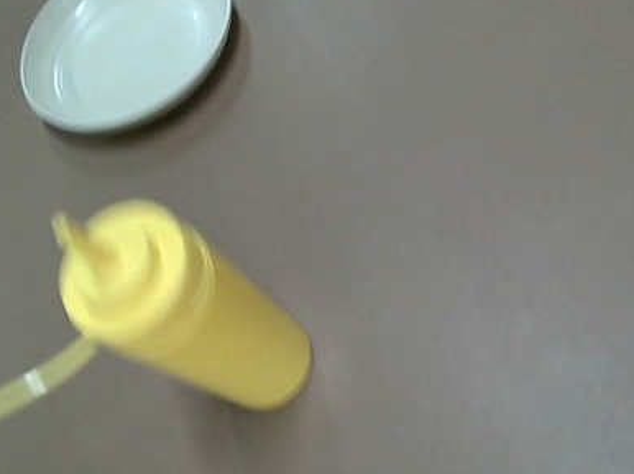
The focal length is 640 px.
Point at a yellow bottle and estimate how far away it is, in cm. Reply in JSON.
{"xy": [150, 292], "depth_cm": 26.6}
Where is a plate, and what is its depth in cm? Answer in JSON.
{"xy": [132, 31], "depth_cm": 56.3}
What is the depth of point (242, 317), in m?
0.32
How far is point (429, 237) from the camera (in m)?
0.42
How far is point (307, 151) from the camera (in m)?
0.47
